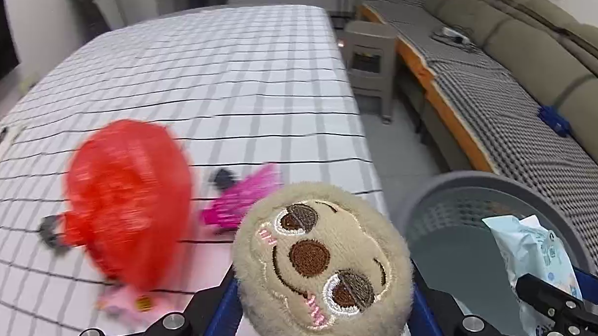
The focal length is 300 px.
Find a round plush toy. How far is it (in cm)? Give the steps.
Pixel: (322, 265)
Opposite edges: (236, 274), (411, 274)
Size in the image = 411 - 236 = 175 px
Real size ≈ 6.1 cm
Distance from the camera = focal length · real size / size in the image = 300 · 6.1 / 175 = 10.5 cm
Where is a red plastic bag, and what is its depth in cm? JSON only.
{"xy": [128, 183], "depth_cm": 15.0}
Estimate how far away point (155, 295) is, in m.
0.196
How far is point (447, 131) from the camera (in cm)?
121.1
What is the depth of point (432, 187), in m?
0.323
